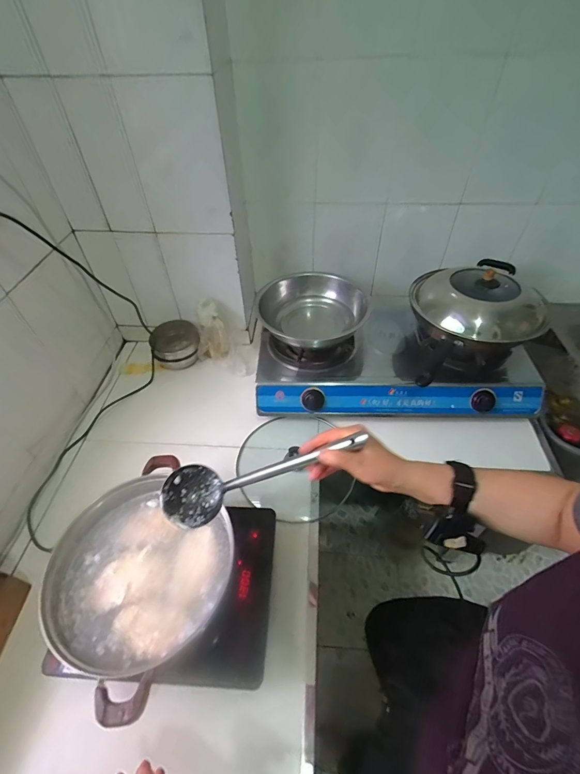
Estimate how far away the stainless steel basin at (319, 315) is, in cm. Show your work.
Endpoints: (256, 311), (367, 311)
True size ≈ 29.8 cm
Apparent size = 367 - 256 = 111 px
Focal length ≈ 360 px
Distance from the camera = focal length × true size / apparent size = 360 × 29.8 / 111 = 96.6 cm
